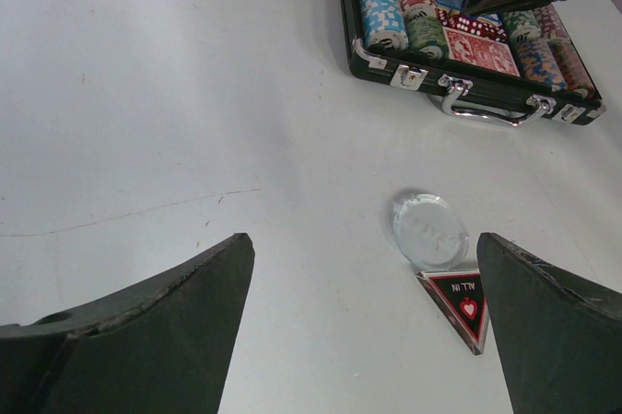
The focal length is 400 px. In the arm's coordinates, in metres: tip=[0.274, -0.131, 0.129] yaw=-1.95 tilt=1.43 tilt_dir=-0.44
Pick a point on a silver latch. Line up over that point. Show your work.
Silver latch: pixel (409, 75)
Spot straight below the gripper: (294, 317)
Error right in the image ~ 0.076 m
Error up in the image ~ 0.207 m
Image right, in the arm's axes = (cos(yaw), sin(yaw)) = (cos(-1.95), sin(-1.95)) = (-0.370, -0.929)
Image up, in the arm's axes = (-sin(yaw), cos(yaw)) = (0.929, -0.370)
Move = error right * image right + error up * image up = 0.076 * (-0.370, -0.929) + 0.207 * (0.929, -0.370) = (0.164, -0.147) m
Goal = tip + move = (0.274, -0.131) + (0.164, -0.147) = (0.438, -0.278) m
Length of the move = sqrt(0.164**2 + (-0.147)**2) = 0.220 m
Lined up before the move (within 0.02 m)? 0.220 >= 0.02, so no
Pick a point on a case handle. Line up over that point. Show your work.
Case handle: pixel (458, 86)
Spot straight below the gripper: (294, 317)
Error right in the image ~ 0.125 m
Error up in the image ~ 0.209 m
Image right, in the arm's axes = (cos(yaw), sin(yaw)) = (cos(-1.95), sin(-1.95)) = (-0.370, -0.929)
Image up, in the arm's axes = (-sin(yaw), cos(yaw)) = (0.929, -0.370)
Move = error right * image right + error up * image up = 0.125 * (-0.370, -0.929) + 0.209 * (0.929, -0.370) = (0.148, -0.193) m
Goal = tip + move = (0.274, -0.131) + (0.148, -0.193) = (0.422, -0.324) m
Length of the move = sqrt(0.148**2 + (-0.193)**2) = 0.243 m
Lined up before the move (within 0.02 m)? 0.243 >= 0.02, so no
